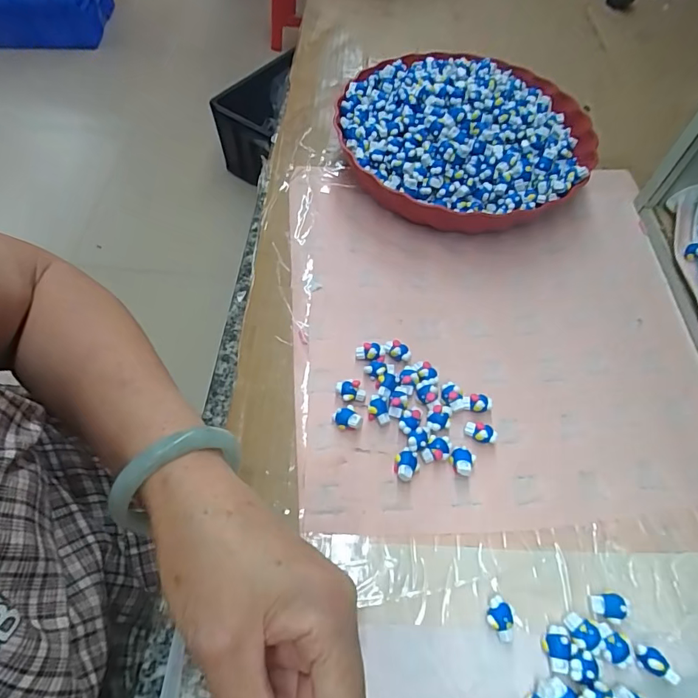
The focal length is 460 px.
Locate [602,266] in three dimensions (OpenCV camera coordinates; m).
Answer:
(0.234, -0.077, 0.423)

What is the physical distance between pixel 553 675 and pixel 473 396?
0.166 m

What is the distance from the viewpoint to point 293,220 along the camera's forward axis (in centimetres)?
42.9

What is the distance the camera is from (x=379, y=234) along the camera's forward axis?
0.423 m

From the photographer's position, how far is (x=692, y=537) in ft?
0.971

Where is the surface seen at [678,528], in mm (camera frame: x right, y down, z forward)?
(215, 117, 299)

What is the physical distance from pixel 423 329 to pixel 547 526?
166mm

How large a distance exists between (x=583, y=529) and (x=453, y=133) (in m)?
0.327

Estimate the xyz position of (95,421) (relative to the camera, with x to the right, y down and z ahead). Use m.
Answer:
(-0.139, 0.040, 0.251)

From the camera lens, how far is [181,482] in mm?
205

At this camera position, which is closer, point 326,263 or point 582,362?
point 582,362

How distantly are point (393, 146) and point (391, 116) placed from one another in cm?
3.8

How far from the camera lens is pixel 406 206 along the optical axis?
1.293ft

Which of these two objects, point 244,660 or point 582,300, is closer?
point 244,660

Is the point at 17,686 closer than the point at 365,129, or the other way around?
the point at 17,686

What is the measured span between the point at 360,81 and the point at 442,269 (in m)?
0.226

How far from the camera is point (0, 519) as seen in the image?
0.188 metres

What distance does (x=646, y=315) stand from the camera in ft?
1.286

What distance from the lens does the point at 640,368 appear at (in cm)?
36.4

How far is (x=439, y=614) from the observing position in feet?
0.870

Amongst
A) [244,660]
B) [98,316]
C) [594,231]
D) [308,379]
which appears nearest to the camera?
[244,660]

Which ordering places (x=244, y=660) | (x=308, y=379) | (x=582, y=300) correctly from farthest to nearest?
(x=582, y=300), (x=308, y=379), (x=244, y=660)

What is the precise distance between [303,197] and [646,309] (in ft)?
1.067
